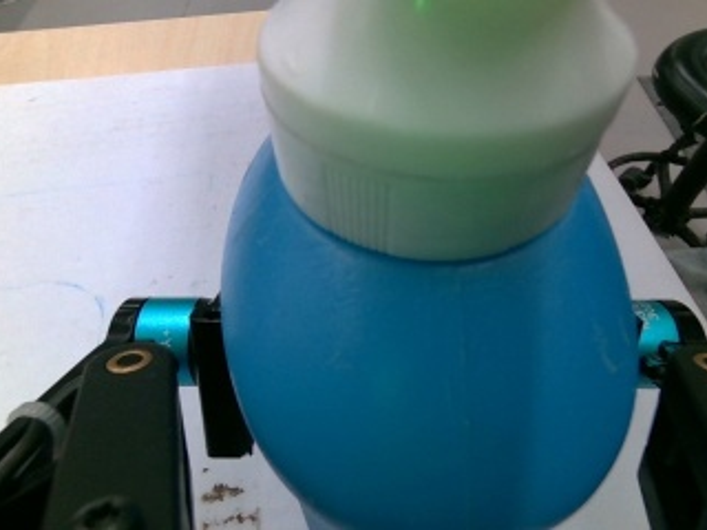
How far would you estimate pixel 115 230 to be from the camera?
0.918 feet

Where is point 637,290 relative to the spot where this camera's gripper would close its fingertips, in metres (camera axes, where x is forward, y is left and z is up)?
(0.139, -0.141, -0.006)

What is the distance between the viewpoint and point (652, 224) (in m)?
1.11

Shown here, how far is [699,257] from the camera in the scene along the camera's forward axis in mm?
394

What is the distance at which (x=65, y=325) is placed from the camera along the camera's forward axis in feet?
0.80

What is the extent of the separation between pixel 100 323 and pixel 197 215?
0.268 feet

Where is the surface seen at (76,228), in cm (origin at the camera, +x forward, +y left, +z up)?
(28.1, 16.4, 2.1)

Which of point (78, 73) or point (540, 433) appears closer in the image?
point (540, 433)

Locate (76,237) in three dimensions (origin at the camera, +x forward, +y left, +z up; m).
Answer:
(0.277, 0.161, 0.016)

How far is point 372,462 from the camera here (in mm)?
65

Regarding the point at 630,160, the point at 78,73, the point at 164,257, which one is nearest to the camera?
the point at 164,257

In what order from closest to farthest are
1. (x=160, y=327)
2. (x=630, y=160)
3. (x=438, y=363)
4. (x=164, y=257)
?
1. (x=438, y=363)
2. (x=160, y=327)
3. (x=164, y=257)
4. (x=630, y=160)

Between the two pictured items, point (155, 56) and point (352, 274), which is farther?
point (155, 56)

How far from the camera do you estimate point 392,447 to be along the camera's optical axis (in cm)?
6.5

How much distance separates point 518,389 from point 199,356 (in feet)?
0.18

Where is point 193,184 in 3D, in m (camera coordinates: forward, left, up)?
(0.302, 0.101, 0.051)

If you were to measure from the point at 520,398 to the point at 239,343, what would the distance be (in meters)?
0.04

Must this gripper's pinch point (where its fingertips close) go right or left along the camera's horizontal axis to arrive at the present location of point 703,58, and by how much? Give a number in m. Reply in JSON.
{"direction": "right", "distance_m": 0.600}

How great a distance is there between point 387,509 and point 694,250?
0.45 metres

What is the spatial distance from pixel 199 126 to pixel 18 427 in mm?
299

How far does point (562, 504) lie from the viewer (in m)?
0.07

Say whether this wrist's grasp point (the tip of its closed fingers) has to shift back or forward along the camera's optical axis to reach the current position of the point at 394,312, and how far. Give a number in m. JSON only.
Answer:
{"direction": "back", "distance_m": 0.046}

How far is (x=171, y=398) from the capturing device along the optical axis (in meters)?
0.07

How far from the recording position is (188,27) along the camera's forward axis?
440 mm

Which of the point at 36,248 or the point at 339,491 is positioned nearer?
the point at 339,491

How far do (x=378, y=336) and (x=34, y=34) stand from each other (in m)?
0.52

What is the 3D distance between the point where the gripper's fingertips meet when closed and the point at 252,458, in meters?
0.13
